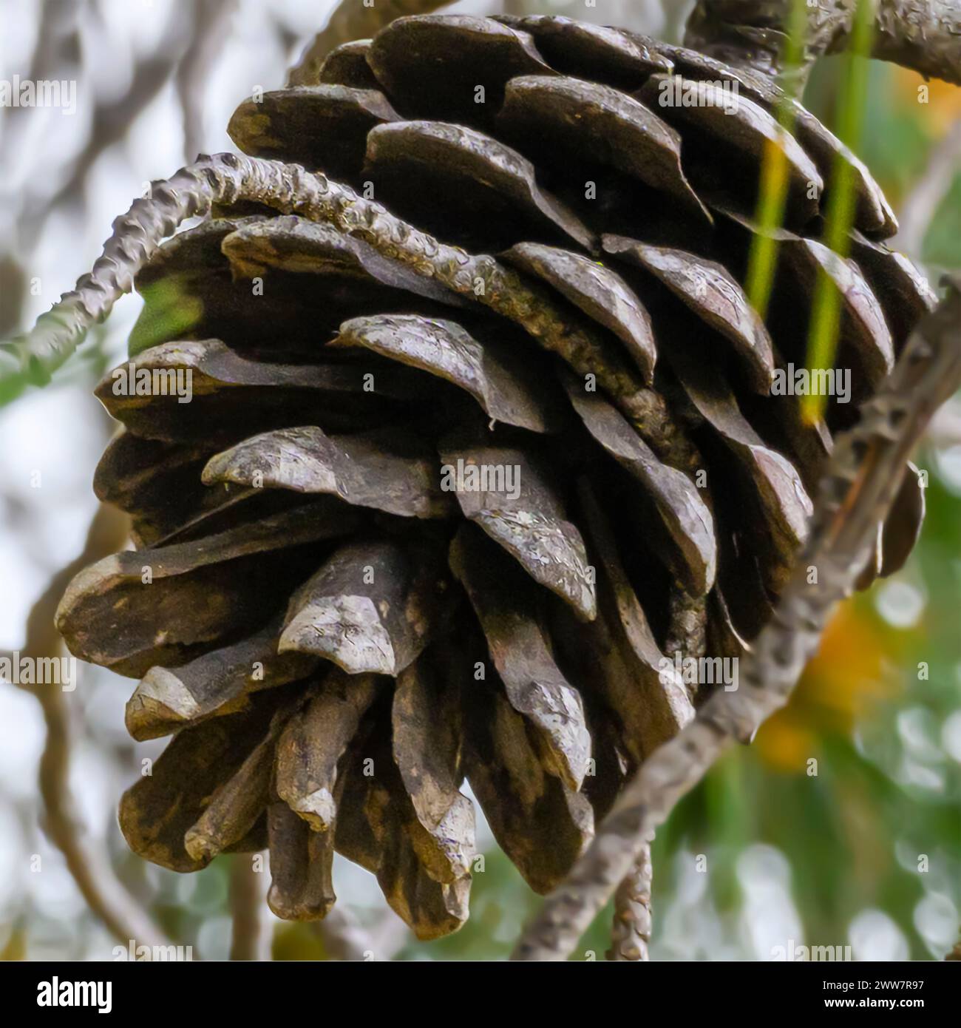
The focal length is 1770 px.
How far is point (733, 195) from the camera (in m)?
0.175
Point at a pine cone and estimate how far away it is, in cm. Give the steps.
Pixel: (471, 460)
Edge pixels: (199, 867), (705, 58)
Apparent size = √((705 - 199)² + (867 - 58)²) = 954 px
Physical size ≈ 9.0 cm
Distance from the camera = focal length · physical size / apparent size = 1770 · 9.0 / 954 = 16.7 cm
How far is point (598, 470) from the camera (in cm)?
17.1
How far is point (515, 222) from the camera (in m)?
0.174
